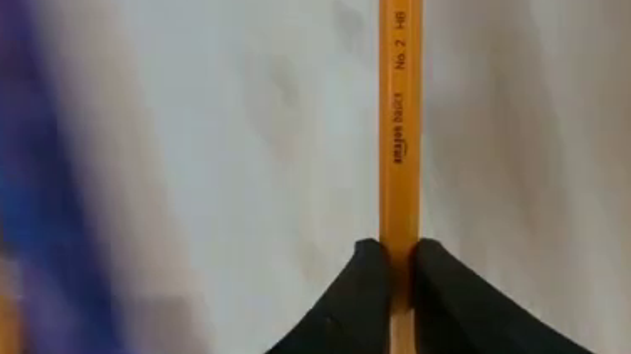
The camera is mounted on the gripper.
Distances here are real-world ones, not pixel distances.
The Euclidean distance from the spot at 351,165 to the spot at 526,331 measures 9.8 cm.
The Euclidean distance from the spot at 591,93 to the spot at 173,57 measures 12.5 cm.
The Euclidean distance from the spot at 140,78 to the spot at 292,294 measures 8.8 cm.
Along the camera's viewing axis, the spot at 173,57 is 17.7 cm out.
Along the camera's viewing axis, the spot at 292,294 is 17.8 cm out.
The camera's distance to the spot at 351,165 comes out to 16.0 cm.
The spot at 433,89 and the spot at 140,78 differ in depth, and the closer of them is the spot at 433,89.
